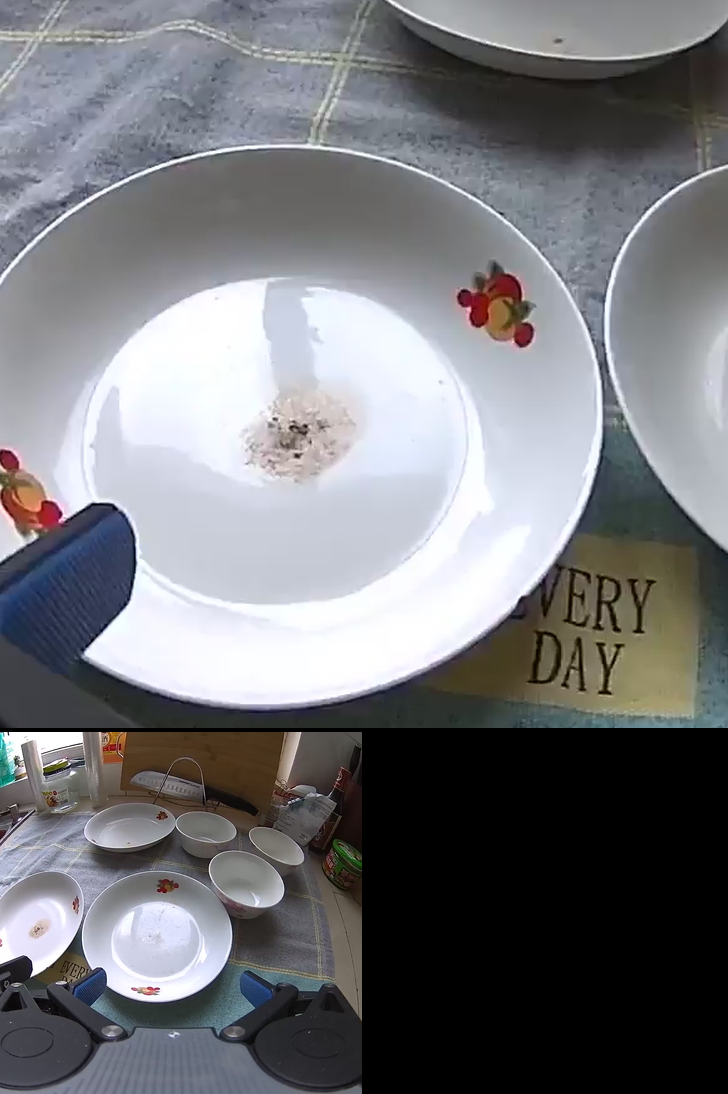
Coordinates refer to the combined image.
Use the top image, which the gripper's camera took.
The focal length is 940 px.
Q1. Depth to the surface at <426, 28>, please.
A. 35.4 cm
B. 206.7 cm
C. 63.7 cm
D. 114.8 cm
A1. A

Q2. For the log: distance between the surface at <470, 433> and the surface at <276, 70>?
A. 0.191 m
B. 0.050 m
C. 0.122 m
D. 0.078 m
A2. A

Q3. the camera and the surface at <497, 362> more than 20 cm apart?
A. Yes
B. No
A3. A

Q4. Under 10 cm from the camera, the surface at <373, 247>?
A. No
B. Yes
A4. A

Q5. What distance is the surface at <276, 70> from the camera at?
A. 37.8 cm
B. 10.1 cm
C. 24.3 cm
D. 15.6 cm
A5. A

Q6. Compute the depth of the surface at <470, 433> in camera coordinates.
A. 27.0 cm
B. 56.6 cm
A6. A

